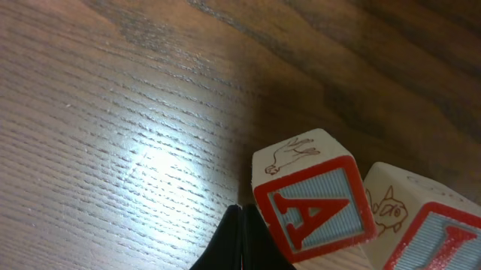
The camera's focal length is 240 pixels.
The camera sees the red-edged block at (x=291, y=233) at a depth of 0.074 m.
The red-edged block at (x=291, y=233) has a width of 0.030 m.
